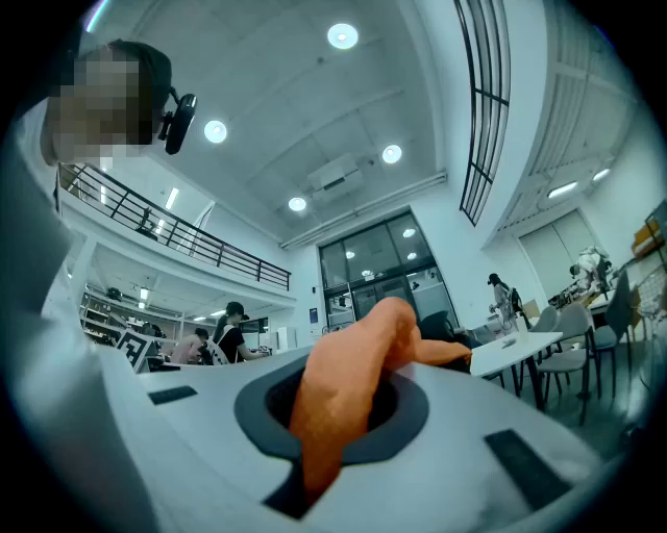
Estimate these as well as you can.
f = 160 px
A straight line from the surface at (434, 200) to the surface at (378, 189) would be 5.8 ft long.
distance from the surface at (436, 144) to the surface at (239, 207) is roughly 19.4 ft
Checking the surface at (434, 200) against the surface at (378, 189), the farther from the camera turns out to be the surface at (378, 189).
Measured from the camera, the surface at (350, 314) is 14.2 ft away.
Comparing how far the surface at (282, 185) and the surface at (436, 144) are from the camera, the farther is the surface at (282, 185).
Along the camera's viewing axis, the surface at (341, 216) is 15.9 ft out.
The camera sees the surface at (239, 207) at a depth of 14.4 ft.
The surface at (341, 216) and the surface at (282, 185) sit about 7.1 ft from each other.
